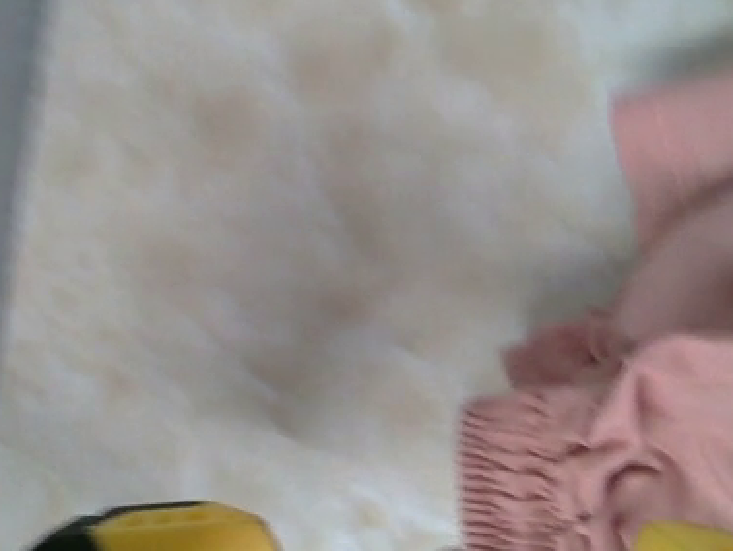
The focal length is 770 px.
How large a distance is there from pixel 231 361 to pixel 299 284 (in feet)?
0.207

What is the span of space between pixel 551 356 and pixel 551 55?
0.119m

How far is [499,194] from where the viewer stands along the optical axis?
1.018ft

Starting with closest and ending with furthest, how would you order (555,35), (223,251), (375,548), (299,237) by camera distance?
(555,35)
(375,548)
(299,237)
(223,251)

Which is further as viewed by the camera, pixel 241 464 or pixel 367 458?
pixel 241 464

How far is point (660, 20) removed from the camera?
0.905 feet

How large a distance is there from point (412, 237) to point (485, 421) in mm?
112

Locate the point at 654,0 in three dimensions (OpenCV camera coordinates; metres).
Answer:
(0.101, -0.097, 0.278)

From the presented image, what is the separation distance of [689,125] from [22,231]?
468mm

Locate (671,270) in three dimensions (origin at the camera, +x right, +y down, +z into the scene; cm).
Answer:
(9.1, -0.2, 23.6)

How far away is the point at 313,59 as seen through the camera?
0.378 meters

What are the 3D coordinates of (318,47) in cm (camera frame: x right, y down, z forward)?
(-2.4, -11.3, 37.6)

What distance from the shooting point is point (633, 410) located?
0.218 meters

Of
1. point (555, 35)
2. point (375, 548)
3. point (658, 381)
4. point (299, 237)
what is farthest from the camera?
point (299, 237)

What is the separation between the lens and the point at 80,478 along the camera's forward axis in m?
0.481

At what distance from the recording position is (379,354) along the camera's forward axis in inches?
13.45

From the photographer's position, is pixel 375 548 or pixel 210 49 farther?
pixel 210 49

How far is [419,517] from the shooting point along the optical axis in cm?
32.4

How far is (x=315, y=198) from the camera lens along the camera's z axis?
0.371 metres

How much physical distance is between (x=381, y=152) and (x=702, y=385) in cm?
18.2

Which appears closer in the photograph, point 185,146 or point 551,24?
point 551,24

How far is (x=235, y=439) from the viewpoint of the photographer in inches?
15.55

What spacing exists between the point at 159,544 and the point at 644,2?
0.252m
